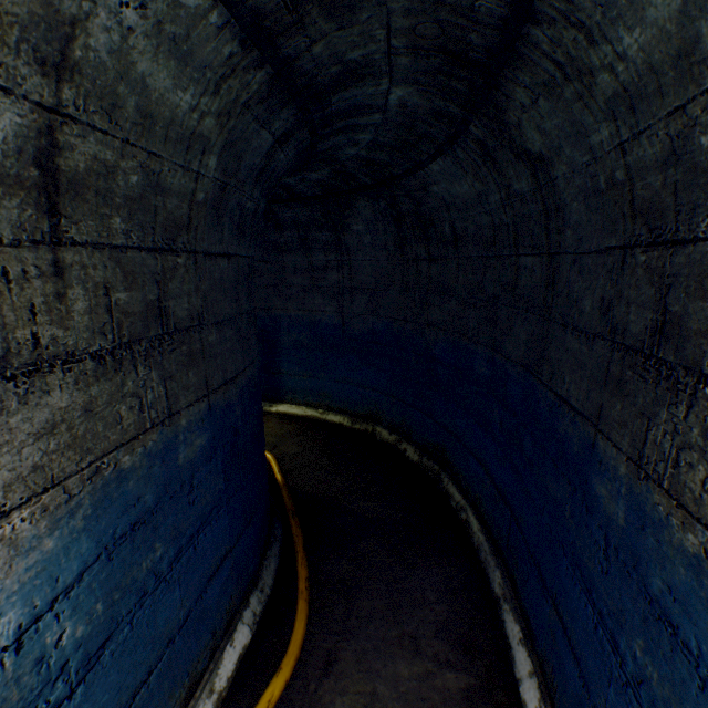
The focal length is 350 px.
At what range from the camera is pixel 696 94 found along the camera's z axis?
2.62 ft

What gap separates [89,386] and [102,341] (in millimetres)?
149

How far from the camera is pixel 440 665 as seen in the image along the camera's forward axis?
2.02 metres

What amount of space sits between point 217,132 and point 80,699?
2.03 m

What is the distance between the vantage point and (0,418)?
2.87ft

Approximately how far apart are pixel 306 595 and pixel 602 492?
6.46ft

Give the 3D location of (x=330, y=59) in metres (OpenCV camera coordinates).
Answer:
(-0.10, -1.22, 1.47)

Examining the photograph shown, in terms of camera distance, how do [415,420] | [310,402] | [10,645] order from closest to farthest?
[10,645]
[415,420]
[310,402]

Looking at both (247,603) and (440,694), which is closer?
(440,694)

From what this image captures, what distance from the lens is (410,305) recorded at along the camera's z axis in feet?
12.9

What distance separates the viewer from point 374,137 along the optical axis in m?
2.50

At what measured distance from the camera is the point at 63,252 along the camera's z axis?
997mm

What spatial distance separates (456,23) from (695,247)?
1092 millimetres

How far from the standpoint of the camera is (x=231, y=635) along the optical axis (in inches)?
80.5

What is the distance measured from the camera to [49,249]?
96cm

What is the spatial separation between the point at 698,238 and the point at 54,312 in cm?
171

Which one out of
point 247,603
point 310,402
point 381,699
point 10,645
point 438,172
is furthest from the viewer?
point 310,402

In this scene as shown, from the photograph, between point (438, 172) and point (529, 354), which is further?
point (438, 172)

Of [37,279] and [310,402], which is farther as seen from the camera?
[310,402]

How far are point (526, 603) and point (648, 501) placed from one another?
143 cm

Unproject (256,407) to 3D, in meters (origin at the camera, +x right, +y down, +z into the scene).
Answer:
(-0.67, 0.37, 2.41)

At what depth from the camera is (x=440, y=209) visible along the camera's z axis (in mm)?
3086

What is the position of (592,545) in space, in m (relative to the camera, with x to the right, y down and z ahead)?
(0.92, 0.74, 1.37)
